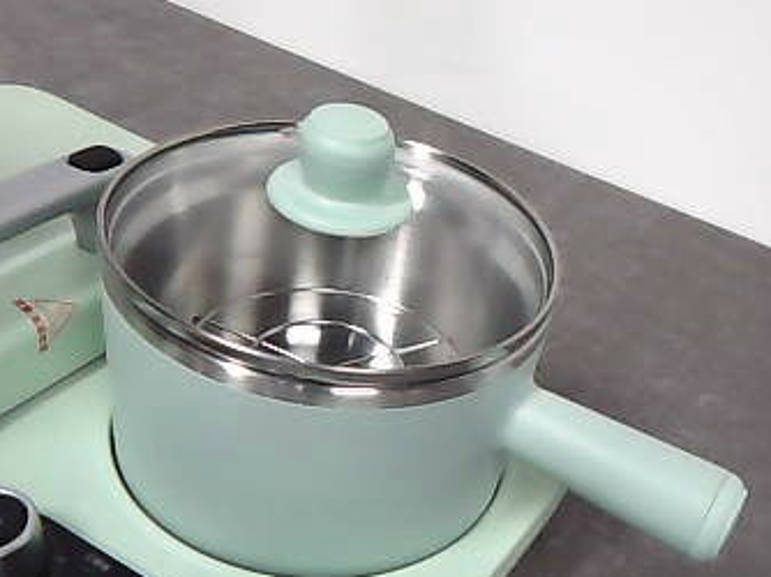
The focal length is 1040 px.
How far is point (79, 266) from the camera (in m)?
0.412
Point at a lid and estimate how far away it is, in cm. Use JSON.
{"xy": [418, 291], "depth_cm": 40.4}
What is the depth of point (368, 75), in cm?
82.1
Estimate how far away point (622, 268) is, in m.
0.667
